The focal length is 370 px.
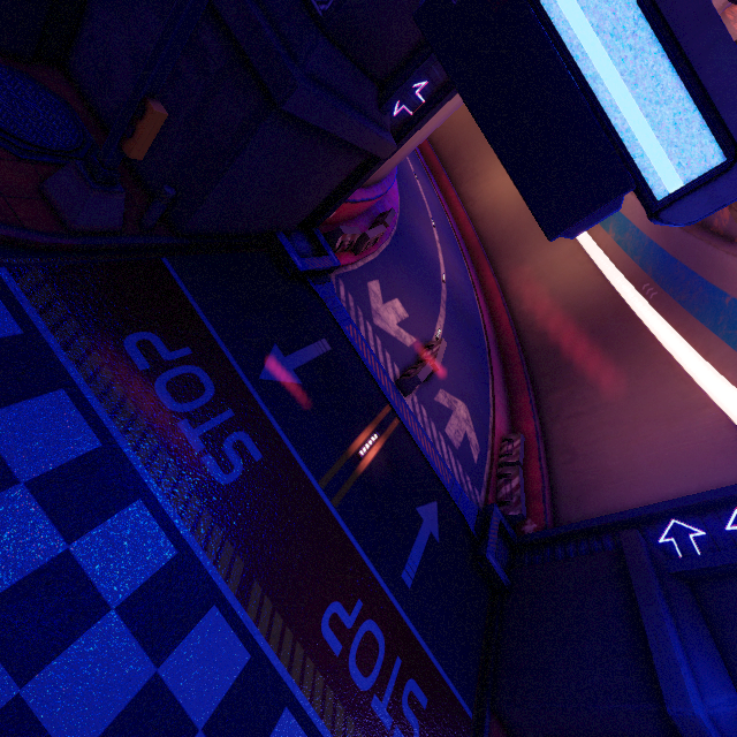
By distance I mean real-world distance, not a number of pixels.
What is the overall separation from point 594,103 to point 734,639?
10.0m

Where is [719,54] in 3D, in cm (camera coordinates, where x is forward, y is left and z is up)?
(278, -265, 237)

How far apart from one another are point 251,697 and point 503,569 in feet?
29.4

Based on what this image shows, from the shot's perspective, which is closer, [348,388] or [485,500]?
[348,388]

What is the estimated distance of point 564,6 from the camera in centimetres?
307

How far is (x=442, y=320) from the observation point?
63.7 ft

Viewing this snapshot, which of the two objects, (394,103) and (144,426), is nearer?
(144,426)

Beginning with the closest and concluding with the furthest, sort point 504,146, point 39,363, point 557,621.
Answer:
point 504,146
point 39,363
point 557,621

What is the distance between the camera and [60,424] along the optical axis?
4.82m

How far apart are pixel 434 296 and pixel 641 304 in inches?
472

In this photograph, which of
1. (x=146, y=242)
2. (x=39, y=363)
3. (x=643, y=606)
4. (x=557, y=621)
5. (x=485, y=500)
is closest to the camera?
(x=39, y=363)

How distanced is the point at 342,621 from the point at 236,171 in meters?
8.47

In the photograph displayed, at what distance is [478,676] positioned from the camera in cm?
868

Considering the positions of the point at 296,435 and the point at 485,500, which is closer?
the point at 296,435

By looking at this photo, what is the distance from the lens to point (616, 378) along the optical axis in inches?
711

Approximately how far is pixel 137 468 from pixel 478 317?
24.1 m

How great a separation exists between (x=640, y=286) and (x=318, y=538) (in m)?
23.1

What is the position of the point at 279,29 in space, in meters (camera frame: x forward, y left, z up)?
(5.61, 1.36, 5.16)

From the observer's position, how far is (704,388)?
49.1ft

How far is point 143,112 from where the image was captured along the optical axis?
200 inches

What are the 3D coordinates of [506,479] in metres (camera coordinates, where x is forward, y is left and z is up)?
(14.38, -5.37, -4.33)

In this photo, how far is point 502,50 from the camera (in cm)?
327

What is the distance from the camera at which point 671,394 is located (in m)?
15.2
